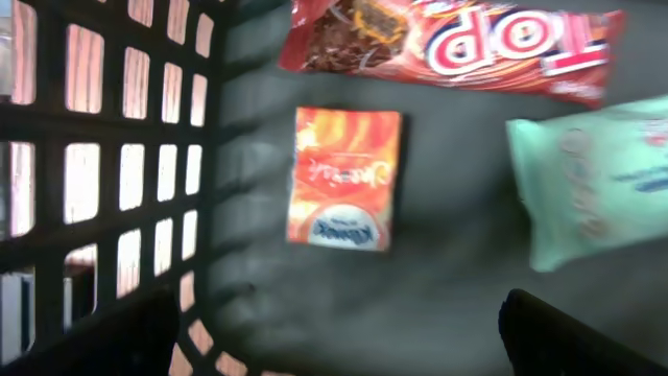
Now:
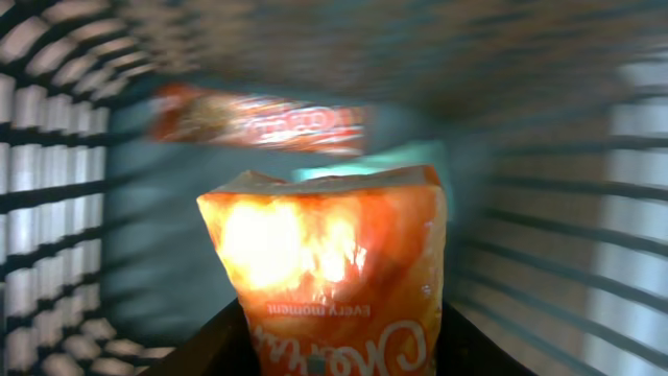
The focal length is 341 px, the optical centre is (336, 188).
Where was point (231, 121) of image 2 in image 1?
[397, 40]
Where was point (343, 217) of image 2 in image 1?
moved
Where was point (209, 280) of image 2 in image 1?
[339, 289]
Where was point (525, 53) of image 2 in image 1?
out of view
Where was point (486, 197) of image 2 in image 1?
out of view
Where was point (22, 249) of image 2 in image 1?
[65, 215]
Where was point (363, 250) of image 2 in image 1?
moved
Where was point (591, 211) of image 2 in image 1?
out of view
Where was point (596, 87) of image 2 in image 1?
out of view
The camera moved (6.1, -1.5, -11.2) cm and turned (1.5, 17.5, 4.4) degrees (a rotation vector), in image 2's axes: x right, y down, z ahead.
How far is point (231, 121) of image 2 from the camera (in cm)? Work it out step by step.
Same point in image 1: (397, 40)
Lens distortion: small
Corrected for the turn = (397, 40) rotated by (-1.5, -17.5, -4.4) degrees = (281, 51)
Disparity in y = 51 - 121 = -70 px
Pixels from centre = 51 - 188 = -137 px
Depth = (focal length * move down - pixels from centre * move ahead) / disparity = (341 * (-1.5) - (-137) * (-11.2)) / (-70) = (-511.5 - 1534.4) / (-70) = -2045.9 / (-70) = 29.2 cm
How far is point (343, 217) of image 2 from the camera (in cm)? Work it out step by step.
Same point in image 1: it moved, so can't triangulate
Estimated depth: about 6.2 cm
